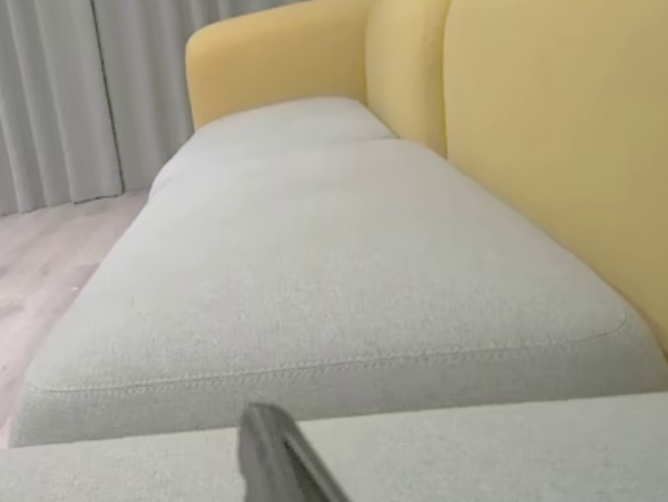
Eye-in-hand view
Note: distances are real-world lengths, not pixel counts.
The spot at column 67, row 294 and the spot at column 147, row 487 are 192.9cm apart.
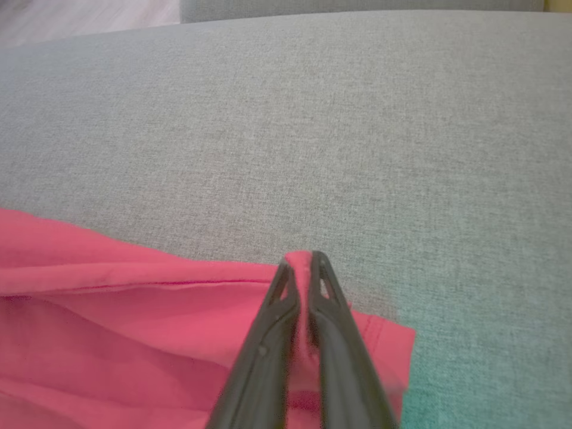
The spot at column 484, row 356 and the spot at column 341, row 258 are 7.5cm apart.
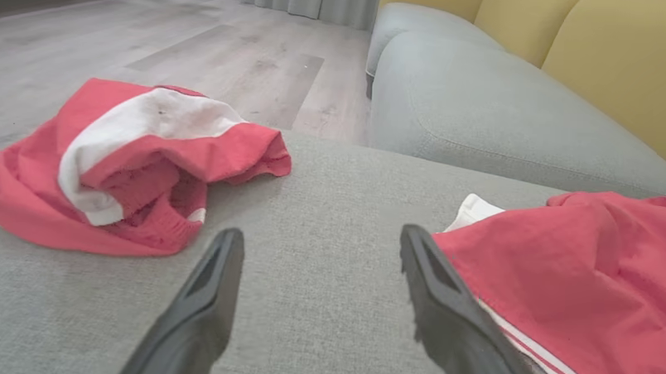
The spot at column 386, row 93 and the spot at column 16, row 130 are 99.7cm apart.
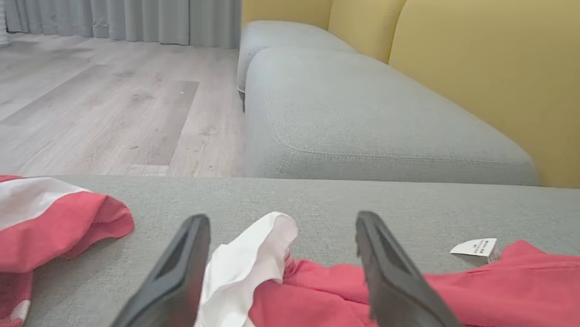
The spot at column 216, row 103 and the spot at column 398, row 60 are 94.8cm apart.
